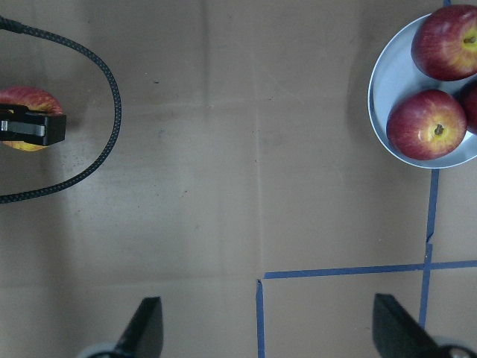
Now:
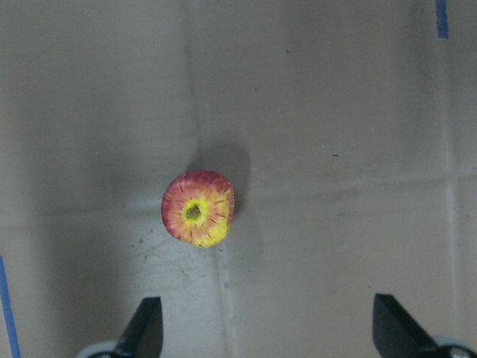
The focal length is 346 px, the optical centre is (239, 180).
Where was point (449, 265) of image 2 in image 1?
[248, 177]
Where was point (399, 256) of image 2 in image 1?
[209, 168]
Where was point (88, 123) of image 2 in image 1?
out of view
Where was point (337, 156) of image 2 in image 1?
[157, 83]
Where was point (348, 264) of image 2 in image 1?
[168, 172]
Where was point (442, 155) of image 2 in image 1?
[243, 86]
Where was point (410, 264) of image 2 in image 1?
[217, 175]
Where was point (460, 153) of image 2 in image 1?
[257, 85]
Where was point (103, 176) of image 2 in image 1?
out of view
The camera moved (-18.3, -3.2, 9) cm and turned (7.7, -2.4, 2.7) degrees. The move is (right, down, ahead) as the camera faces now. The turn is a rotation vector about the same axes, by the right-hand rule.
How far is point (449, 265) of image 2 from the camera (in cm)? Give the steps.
In image 1: (248, 177)
Lens distortion: small
With the camera's turn undone = (248, 177) rotated by (-7.7, 2.4, -2.7) degrees = (264, 223)
Disparity in x = 264 − 449 = -185 px
Pixels from centre = 264 − 239 = 25 px
Depth = (focal length × move right − pixels from centre × move ahead) / disparity = (346 × (-18.3) − 25 × 9) / (-185) = (-6331.8 − 225) / (-185) = -6556.8 / (-185) = 35.4 cm
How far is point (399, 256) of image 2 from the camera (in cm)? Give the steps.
In image 1: (209, 168)
Lens distortion: small
With the camera's turn undone = (209, 168) rotated by (-7.7, 2.4, -2.7) degrees = (224, 216)
Disparity in x = 224 − 399 = -175 px
Pixels from centre = 224 − 239 = -15 px
Depth = (focal length × move right − pixels from centre × move ahead) / disparity = (346 × (-18.3) − (-15) × 9) / (-175) = (-6331.8 − (-135)) / (-175) = -6196.8 / (-175) = 35.4 cm
